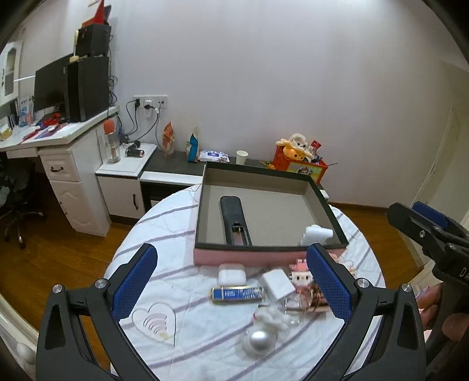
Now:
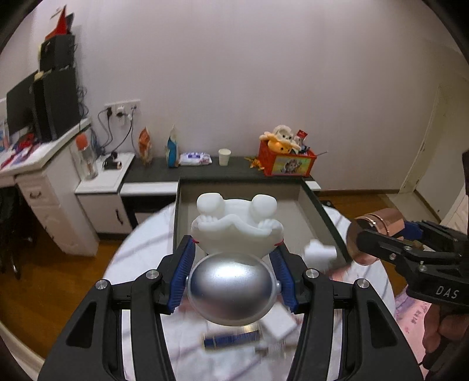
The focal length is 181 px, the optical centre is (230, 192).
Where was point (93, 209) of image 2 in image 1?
[111, 192]
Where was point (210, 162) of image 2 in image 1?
[227, 161]
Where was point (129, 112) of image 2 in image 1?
[157, 105]
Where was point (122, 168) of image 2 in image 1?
[144, 156]
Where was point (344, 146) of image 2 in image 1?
[355, 160]
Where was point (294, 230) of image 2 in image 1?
[299, 217]
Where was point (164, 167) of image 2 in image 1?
[184, 161]
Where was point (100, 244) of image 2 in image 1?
[111, 226]
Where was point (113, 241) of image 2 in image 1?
[125, 225]
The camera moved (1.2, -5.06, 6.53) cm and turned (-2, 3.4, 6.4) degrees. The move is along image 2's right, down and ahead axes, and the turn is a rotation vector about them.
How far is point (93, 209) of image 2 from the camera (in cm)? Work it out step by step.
Same point in image 1: (111, 192)
Lens distortion: too large to triangulate
Depth ≈ 83.2 cm
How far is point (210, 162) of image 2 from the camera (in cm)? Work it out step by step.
Same point in image 1: (227, 161)
Lens distortion: small
Corrected for the turn = (227, 161) rotated by (2, -3.4, -6.4) degrees = (212, 155)
Parallax in y = 155 − 162 = -7 px, too small to triangulate
Depth ≈ 110.0 cm
